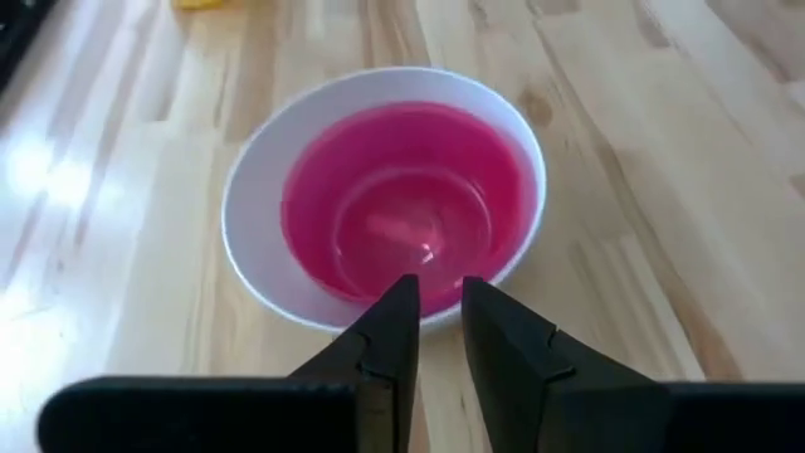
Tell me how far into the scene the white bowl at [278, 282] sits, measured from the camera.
Around 19 cm.
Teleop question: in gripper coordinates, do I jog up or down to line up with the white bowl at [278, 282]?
Move the gripper down.
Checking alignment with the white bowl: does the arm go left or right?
The white bowl? left.
